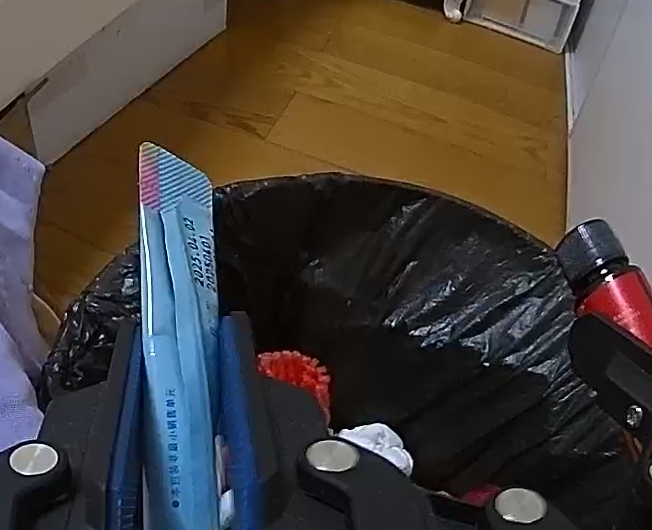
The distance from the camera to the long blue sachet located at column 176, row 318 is 4.6 inches.
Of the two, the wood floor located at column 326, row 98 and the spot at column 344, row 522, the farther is the wood floor located at column 326, row 98.
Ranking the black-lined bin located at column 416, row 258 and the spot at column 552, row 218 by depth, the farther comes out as the spot at column 552, row 218.
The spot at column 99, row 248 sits 37.3 inches from the camera.
